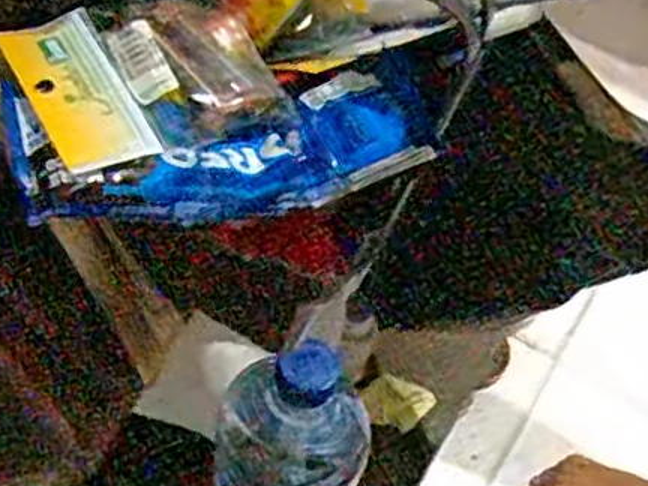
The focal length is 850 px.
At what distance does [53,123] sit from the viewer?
236mm

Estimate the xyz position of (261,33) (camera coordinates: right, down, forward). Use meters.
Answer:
(-0.023, -0.075, 0.296)

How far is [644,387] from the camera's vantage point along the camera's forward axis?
1.402m

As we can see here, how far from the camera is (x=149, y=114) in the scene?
0.836 feet

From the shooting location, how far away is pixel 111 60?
0.256 metres

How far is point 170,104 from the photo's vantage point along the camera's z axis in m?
0.257

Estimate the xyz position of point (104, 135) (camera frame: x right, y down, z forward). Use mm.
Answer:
(-64, -31, 238)

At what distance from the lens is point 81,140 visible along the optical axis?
9.27 inches

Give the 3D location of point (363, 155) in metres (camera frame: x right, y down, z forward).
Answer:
(0.011, -0.029, 0.272)

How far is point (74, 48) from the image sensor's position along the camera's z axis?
254mm

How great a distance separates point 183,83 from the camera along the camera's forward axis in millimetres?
260

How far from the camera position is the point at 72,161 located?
23.2 cm
